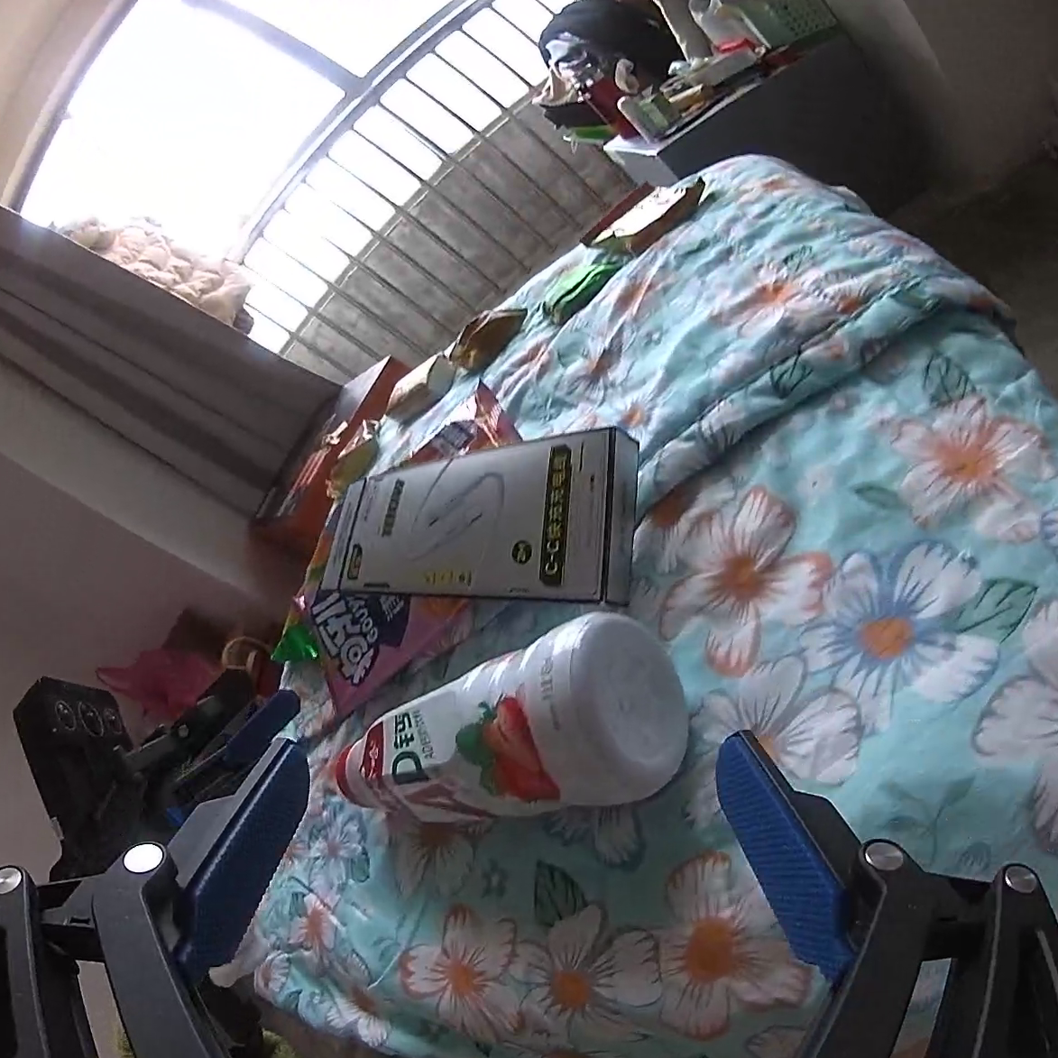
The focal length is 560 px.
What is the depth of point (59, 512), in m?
1.072
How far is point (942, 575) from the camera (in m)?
0.144
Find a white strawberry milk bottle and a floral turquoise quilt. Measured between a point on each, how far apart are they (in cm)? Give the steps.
White strawberry milk bottle: pixel (581, 718), depth ≈ 16.0 cm
Floral turquoise quilt: pixel (891, 567), depth ≈ 16.0 cm
Offset across the image ≈ 12.1 cm
Depth offset = 16.0 − 16.0 = 0.0 cm
Distance = √(offset across the image² + depth offset²) = √(12.1² + 0.0²) = 12.1 cm
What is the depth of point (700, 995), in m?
0.141
